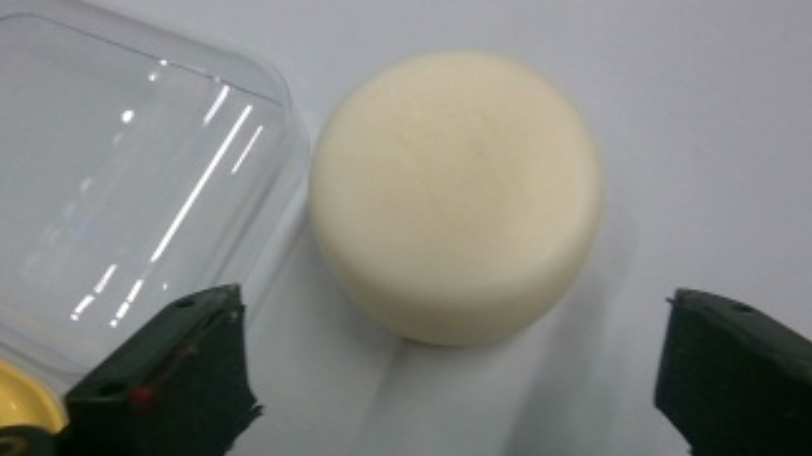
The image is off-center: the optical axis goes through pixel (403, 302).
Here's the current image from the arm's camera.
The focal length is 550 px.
Give me the signed offset of the white ball from the camera along each of the axes x forward, y left, z up, in meters.
(0.112, -0.011, 0.027)
How is the lid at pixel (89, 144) positioned relative to the camera? Give its x, y, z in meters, where the axes are x forward, y left, z up.
(0.168, 0.097, 0.049)
